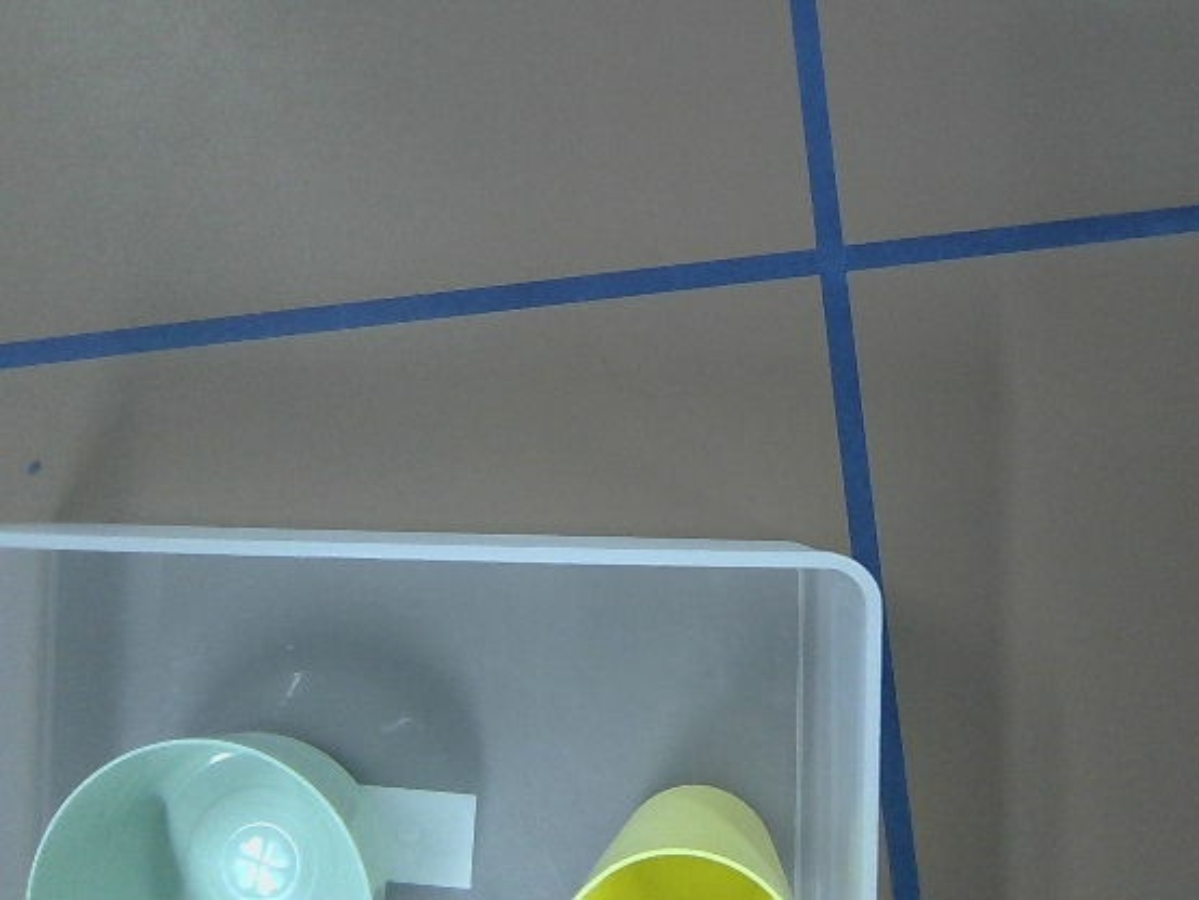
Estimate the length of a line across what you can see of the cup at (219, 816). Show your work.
True span ≈ 14.0 cm
Edge pixels: (55, 816), (472, 816)
Span in pixels = 472 - 55 = 417 px
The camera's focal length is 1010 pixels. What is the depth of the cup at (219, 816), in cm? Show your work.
Depth = focal length × true span / span in pixels = 1010 × 14.0 / 417 = 33.9 cm
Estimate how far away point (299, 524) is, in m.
0.38
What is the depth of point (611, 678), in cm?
36.7
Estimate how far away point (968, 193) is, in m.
0.37
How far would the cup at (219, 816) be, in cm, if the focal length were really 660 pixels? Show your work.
Depth = focal length × true span / span in pixels = 660 × 14.0 / 417 = 22.2 cm
